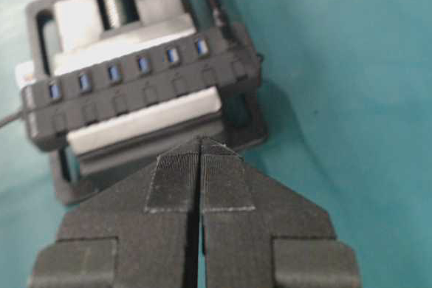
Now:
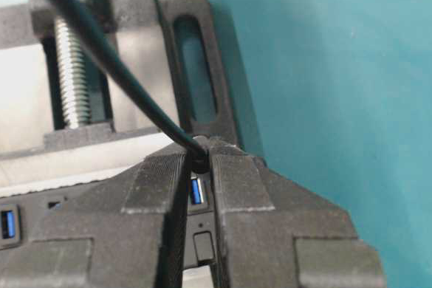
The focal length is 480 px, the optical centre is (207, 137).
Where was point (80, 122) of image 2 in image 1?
[120, 23]
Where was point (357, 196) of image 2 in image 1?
[325, 63]
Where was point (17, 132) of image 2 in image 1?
[82, 43]
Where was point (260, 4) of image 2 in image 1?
out of view
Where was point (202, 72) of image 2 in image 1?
[203, 2]
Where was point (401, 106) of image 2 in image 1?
[350, 1]
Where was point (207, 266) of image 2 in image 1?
[213, 87]
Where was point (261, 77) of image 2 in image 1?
out of view
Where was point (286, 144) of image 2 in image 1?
[269, 37]
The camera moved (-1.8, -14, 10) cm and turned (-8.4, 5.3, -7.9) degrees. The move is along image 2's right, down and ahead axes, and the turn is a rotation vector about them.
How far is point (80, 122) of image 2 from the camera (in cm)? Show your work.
Same point in image 1: (120, 23)
Lens distortion: small
Corrected for the turn = (120, 23) rotated by (8.4, -5.3, 7.9) degrees = (91, -73)
Disparity in y = -73 - 122 = -195 px
Pixels from centre = -73 - 137 = -210 px
Depth = (focal length · move down - pixels from centre · move ahead) / disparity = (480 · (-14) - (-210) · 10) / (-195) = (-6720 - (-2100)) / (-195) = -4620 / (-195) = 23.7 cm
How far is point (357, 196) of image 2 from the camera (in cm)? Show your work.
Same point in image 1: (325, 63)
Lens distortion: small
Corrected for the turn = (325, 63) rotated by (8.4, -5.3, 7.9) degrees = (296, 5)
Disparity in y = 5 - 196 = -191 px
Pixels from centre = 5 - 137 = -132 px
Depth = (focal length · move down - pixels from centre · move ahead) / disparity = (480 · (-14) - (-132) · 10) / (-191) = (-6720 - (-1320)) / (-191) = -5400 / (-191) = 28.3 cm
